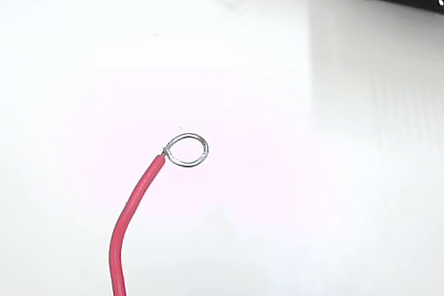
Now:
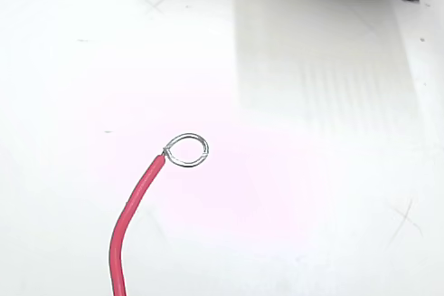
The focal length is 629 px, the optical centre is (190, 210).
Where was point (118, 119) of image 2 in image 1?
[193, 118]
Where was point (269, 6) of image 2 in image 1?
[343, 19]
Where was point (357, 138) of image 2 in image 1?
[424, 157]
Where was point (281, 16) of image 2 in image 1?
[355, 30]
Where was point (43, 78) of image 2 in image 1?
[117, 70]
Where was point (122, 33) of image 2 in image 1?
[198, 32]
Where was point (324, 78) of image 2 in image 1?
[394, 95]
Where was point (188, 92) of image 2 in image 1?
[263, 98]
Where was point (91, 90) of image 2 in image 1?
[166, 87]
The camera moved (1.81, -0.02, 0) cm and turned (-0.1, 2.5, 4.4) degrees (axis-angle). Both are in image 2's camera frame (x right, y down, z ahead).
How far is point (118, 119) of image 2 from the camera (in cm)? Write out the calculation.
Same point in image 1: (193, 118)
Lens distortion: small
With the camera's turn undone = (193, 118) rotated by (0.1, -2.5, -4.4) degrees = (158, 118)
Disparity in x = 158 - 118 = 40 px
Pixels from centre = 158 - 190 = -32 px
Depth = (focal length · move right - pixels from centre · move ahead) / disparity = (629 · 1.81 - (-32) · 0) / 40 = (1138.49 - 0) / 40 = 1138.49 / 40 = 28.5 cm
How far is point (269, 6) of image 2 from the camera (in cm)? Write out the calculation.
Same point in image 1: (343, 19)
Lens distortion: too large to triangulate
Depth by eye ≈ 30.6 cm
